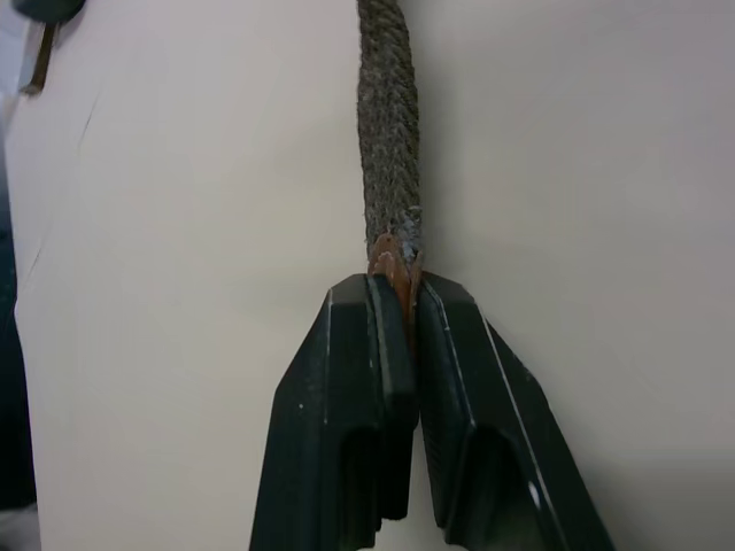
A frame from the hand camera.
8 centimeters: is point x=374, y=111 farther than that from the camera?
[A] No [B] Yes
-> [B]
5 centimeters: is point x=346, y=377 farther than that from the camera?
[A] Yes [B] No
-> [A]
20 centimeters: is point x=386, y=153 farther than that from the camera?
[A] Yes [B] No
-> [B]
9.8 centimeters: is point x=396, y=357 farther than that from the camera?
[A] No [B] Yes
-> [A]
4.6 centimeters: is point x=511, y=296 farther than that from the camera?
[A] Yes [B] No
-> [A]
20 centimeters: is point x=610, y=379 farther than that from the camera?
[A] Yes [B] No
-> [B]
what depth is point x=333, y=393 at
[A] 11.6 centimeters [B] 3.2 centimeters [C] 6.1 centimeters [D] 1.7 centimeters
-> [C]
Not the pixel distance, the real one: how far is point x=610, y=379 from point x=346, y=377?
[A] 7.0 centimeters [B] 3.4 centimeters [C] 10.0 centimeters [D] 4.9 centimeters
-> [D]
